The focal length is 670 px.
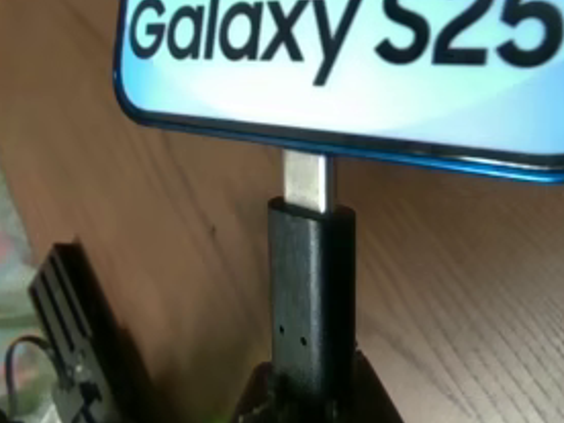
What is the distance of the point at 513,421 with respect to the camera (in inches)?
12.42

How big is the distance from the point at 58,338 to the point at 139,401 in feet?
0.332

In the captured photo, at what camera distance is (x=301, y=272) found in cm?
8.6

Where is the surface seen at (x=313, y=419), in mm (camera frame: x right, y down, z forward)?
(4, 26, 84)

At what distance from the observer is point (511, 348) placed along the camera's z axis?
31.9 cm

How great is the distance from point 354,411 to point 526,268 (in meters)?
0.263

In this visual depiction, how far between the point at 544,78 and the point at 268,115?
31 millimetres

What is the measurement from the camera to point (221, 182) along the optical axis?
47.1 cm

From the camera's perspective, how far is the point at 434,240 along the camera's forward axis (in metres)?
0.352

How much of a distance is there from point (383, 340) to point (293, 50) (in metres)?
0.312

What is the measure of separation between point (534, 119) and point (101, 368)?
48.6 cm

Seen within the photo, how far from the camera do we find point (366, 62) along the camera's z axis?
68mm

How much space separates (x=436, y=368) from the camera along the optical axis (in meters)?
0.345

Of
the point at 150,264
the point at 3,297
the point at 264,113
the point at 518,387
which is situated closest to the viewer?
the point at 264,113

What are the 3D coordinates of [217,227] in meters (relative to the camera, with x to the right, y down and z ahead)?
(-0.045, 0.011, 0.470)

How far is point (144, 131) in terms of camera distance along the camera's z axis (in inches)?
21.38

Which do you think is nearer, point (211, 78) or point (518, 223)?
point (211, 78)

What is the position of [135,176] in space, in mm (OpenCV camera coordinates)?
(-119, -29, 543)

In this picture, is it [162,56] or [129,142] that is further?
[129,142]

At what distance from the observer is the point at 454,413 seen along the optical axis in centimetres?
33.6

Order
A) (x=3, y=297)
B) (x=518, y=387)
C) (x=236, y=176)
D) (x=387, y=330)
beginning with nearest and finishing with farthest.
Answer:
(x=518, y=387) → (x=387, y=330) → (x=236, y=176) → (x=3, y=297)

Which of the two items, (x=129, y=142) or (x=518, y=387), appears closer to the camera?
(x=518, y=387)

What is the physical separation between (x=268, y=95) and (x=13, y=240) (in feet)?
3.535
